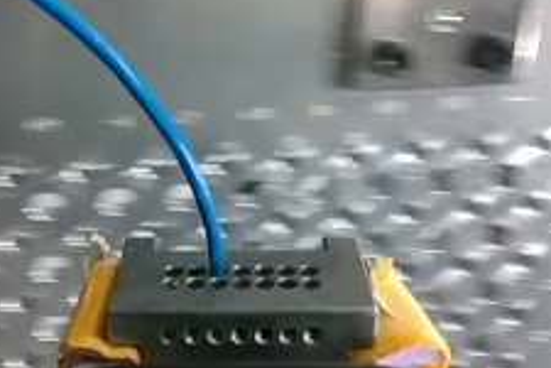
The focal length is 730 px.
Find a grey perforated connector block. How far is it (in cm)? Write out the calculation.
Position in the image: (287, 310)
Edge pixels: (111, 300), (373, 300)
Size in pixels = 373 − 111 = 262 px
Physical size ≈ 4.0 cm
Depth = focal length × physical size ÷ size in pixels = 730 × 4.0 ÷ 262 = 11.1 cm
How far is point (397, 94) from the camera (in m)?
0.216
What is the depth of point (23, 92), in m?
0.201
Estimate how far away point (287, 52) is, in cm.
20.8
